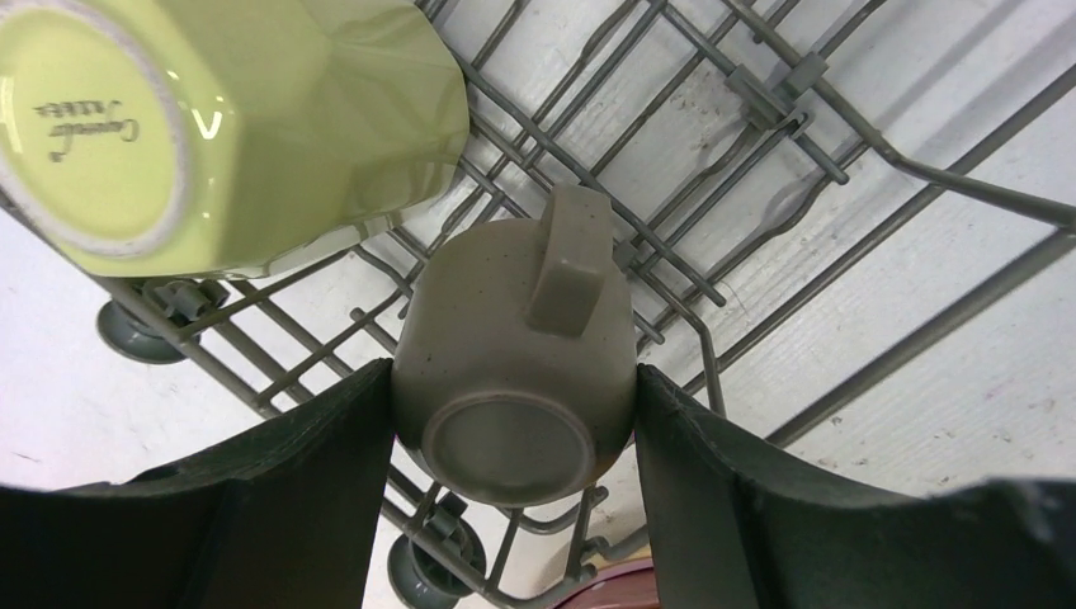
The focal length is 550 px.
[request] To centre the yellow mug at [234, 132] in the photo, should the camera be panned right or left?
[reply] Left
[request] Which of the two gets the larger horizontal pixel coordinate, the yellow mug at [234, 132] or the grey cup at [513, 368]?
[reply] The grey cup
